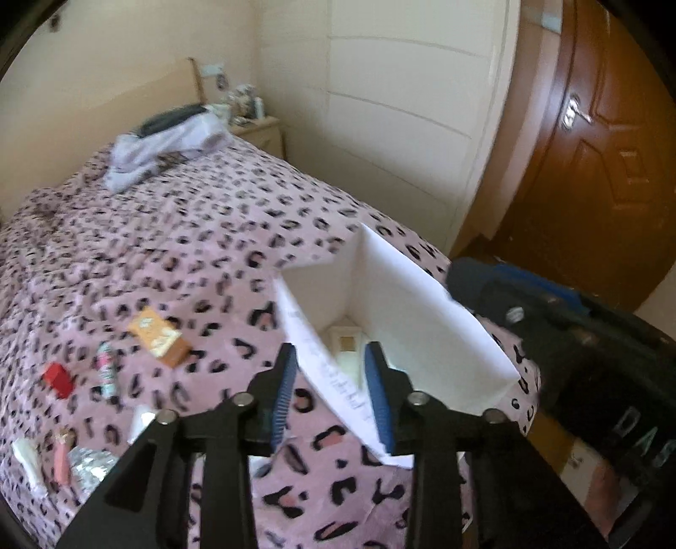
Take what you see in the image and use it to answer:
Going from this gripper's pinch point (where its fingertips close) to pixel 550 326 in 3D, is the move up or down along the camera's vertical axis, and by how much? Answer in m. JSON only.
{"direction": "up", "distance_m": 0.023}

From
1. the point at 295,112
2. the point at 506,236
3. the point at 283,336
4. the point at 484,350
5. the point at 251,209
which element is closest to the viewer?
the point at 484,350

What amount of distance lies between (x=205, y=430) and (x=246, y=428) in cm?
1.3

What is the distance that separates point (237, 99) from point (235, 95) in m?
0.038

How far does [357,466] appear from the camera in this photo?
0.252 m

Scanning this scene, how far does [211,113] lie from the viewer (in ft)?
2.546

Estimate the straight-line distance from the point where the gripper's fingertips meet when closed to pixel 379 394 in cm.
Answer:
4.5

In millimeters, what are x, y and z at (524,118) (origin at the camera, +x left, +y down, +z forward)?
(-847, -715, 723)

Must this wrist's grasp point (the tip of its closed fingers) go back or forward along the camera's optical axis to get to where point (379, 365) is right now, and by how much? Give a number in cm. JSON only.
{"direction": "back", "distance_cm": 3.0}

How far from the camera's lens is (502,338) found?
37.3 cm

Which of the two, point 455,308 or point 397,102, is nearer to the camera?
point 455,308

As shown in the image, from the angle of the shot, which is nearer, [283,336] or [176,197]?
[283,336]

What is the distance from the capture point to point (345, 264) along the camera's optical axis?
25.9 centimetres

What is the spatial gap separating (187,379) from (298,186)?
0.496 metres

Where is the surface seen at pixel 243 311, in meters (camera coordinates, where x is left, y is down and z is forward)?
(0.128, 0.043, 0.364)

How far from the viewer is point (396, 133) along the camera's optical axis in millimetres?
900

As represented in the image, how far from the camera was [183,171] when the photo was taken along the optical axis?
722 millimetres

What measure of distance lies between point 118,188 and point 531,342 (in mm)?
1071

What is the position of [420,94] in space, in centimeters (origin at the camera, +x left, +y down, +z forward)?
(-31.8, -66.7, 70.8)

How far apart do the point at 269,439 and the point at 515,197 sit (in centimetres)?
137.1

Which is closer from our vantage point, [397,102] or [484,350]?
[484,350]

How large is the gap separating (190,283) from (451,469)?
1.463ft

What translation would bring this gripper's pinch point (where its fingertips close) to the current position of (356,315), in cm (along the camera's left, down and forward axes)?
(-3.5, 1.0, 21.6)

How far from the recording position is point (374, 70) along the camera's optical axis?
2.522ft

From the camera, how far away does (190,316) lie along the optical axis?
0.357 m

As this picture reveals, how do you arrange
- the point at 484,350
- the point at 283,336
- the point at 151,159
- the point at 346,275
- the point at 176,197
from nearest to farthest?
the point at 484,350 < the point at 346,275 < the point at 283,336 < the point at 176,197 < the point at 151,159

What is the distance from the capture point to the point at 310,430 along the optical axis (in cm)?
28.0
